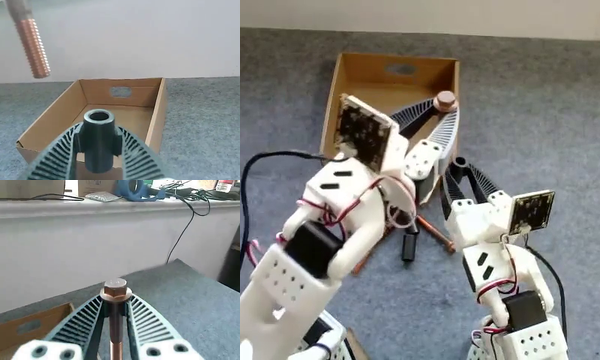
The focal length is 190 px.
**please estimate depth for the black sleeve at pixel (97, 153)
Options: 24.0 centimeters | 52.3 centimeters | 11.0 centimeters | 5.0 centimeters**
11.0 centimeters

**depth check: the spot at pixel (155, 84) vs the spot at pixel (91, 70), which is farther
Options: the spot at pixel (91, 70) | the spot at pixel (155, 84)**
the spot at pixel (91, 70)

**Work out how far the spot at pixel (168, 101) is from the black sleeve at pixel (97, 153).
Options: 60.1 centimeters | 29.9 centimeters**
29.9 centimeters

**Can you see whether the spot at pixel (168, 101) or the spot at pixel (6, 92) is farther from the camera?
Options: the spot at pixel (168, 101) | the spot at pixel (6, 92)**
the spot at pixel (6, 92)

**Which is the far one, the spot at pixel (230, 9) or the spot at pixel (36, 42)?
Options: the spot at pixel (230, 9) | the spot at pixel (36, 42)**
the spot at pixel (230, 9)

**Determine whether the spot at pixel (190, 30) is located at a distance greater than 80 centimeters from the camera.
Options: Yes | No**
No

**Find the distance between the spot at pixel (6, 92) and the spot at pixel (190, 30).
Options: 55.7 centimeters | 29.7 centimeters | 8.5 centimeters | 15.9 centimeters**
55.7 centimeters

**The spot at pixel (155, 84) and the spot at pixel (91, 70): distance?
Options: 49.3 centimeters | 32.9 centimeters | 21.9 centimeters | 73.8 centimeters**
21.9 centimeters

